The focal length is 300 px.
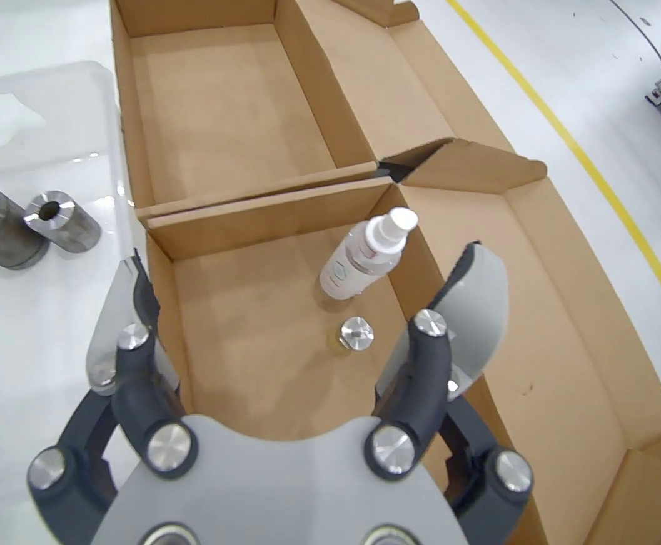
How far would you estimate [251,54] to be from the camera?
364 mm

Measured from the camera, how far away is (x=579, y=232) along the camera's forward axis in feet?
1.250

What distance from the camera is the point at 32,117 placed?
0.217m

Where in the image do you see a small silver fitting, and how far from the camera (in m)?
(356, 332), 0.242 m

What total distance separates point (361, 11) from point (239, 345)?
0.513 meters

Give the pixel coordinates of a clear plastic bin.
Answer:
(17, 324)

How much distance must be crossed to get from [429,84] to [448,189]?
0.237m

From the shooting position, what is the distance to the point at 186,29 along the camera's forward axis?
0.349m

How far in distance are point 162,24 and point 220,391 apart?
0.454m

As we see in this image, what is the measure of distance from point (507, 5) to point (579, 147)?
1.277 m

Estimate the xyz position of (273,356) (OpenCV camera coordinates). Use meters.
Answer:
(-0.052, 0.074, 0.267)

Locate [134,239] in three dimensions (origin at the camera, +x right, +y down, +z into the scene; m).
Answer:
(-0.130, -0.021, 0.181)

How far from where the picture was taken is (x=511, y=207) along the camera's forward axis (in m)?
0.392

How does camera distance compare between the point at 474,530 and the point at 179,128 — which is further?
the point at 179,128

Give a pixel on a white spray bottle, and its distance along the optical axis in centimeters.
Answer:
[364,263], 20.6 centimeters

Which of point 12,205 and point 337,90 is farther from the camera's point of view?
point 337,90

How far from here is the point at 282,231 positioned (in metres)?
0.287

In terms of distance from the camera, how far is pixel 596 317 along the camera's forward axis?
360mm

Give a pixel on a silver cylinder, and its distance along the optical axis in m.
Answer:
[61,219], 0.210 m

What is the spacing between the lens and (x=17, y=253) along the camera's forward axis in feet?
0.713
